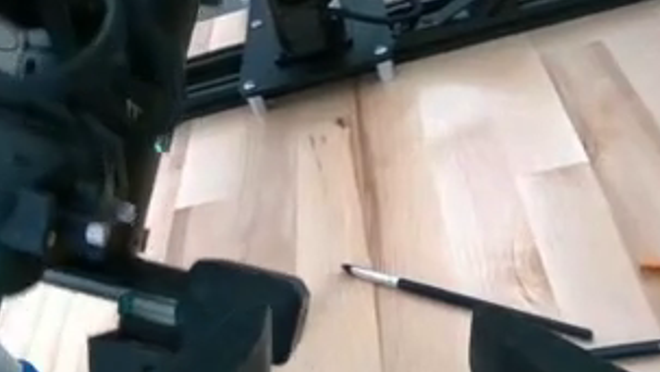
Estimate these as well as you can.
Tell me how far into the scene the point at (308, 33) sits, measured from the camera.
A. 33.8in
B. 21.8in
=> B
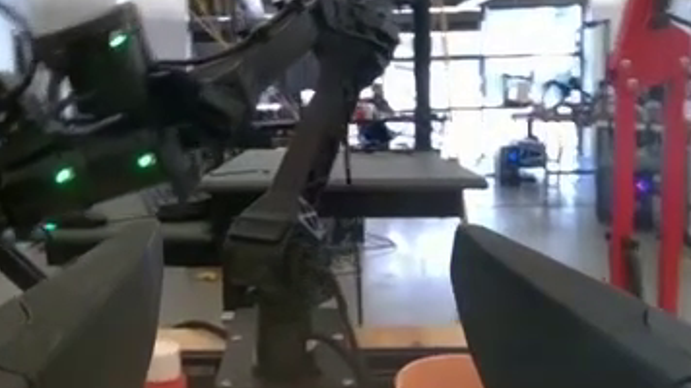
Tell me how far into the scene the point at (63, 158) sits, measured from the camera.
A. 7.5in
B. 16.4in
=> B
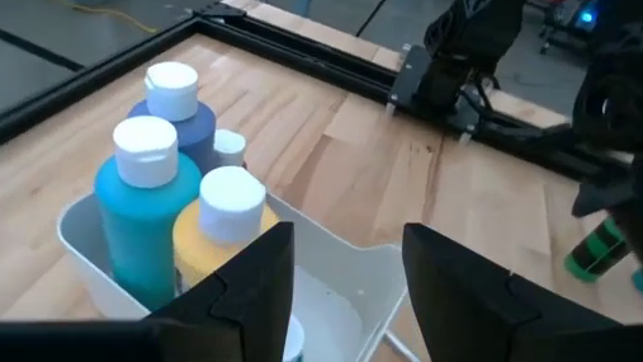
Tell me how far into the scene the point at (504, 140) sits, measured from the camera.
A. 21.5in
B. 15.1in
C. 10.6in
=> A
